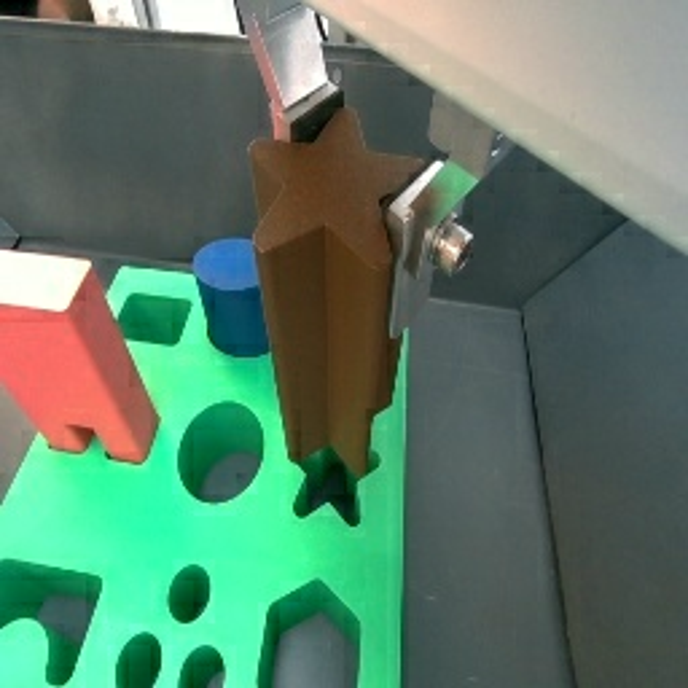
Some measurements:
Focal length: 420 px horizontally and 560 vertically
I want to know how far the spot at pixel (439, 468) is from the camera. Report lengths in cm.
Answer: 30.7 cm
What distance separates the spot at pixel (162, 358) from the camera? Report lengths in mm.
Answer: 291 mm
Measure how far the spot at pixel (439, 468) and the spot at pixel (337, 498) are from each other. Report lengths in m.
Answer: 0.089 m
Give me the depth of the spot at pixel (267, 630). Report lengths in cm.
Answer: 21.7 cm
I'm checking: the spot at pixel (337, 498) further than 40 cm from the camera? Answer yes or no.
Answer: No
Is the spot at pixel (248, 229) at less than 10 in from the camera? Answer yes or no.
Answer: No
